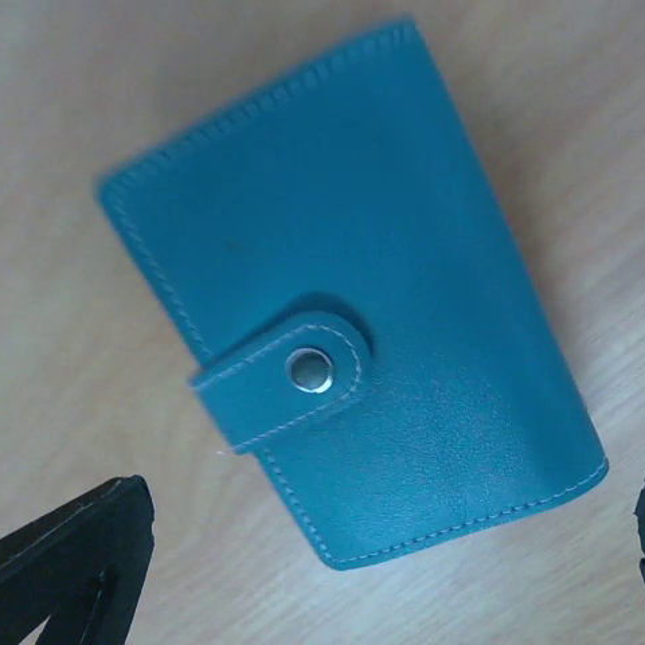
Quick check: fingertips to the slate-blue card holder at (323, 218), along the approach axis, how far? around 2.6 centimetres
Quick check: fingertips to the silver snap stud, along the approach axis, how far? around 2.0 centimetres
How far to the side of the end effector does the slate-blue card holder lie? 1.3 centimetres left
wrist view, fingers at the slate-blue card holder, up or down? up
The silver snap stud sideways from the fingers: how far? 1.7 centimetres left
